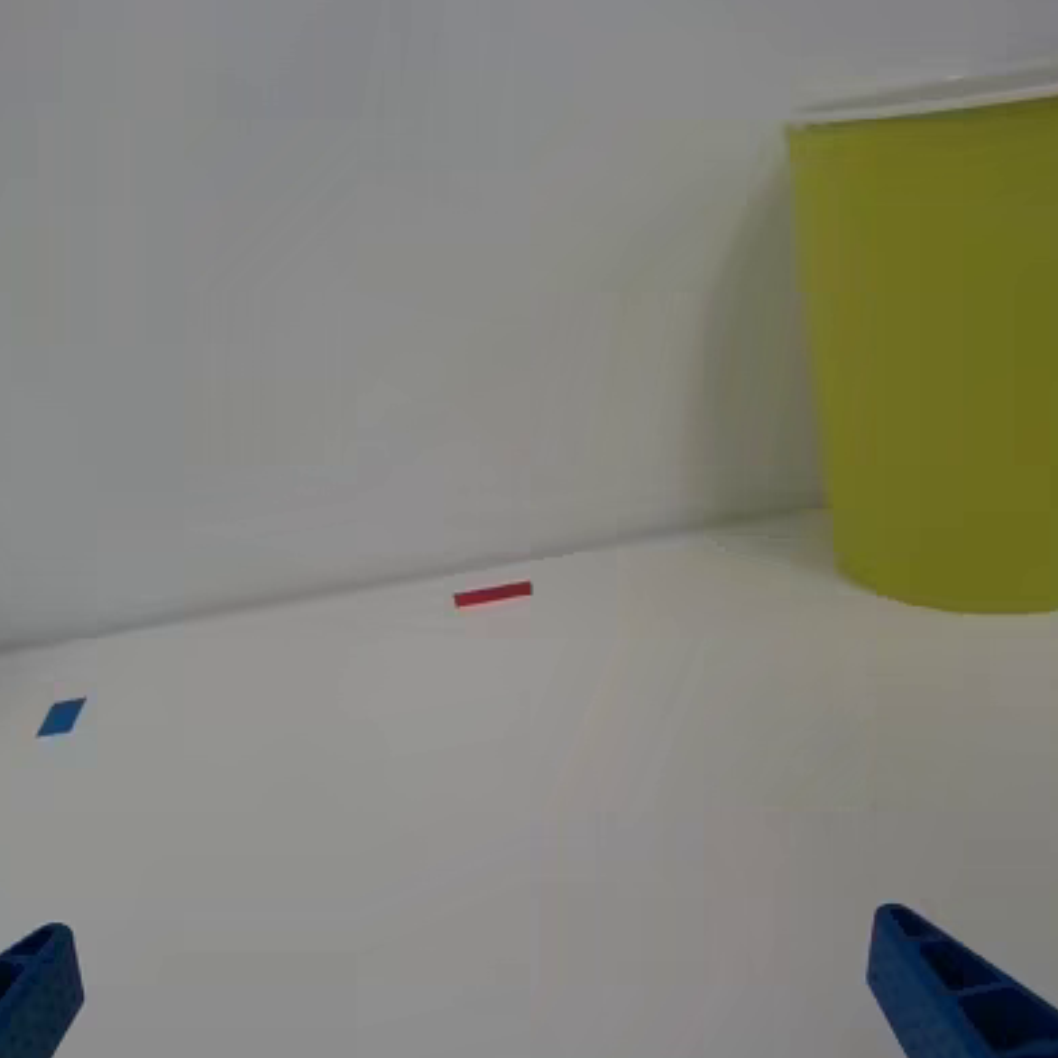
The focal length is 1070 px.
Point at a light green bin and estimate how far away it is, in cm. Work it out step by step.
Position in the image: (975, 339)
Edge pixels: (960, 92), (991, 613)
Size in pixels = sqrt((991 - 960)^2 + (613 - 92)^2) = 522 px
Actual size: about 23.3 cm
Distance from the camera = focal length * actual size / size in pixels = 1070 * 23.3 / 522 = 47.8 cm
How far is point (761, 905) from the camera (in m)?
0.36
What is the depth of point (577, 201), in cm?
56.6
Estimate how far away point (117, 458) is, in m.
0.62
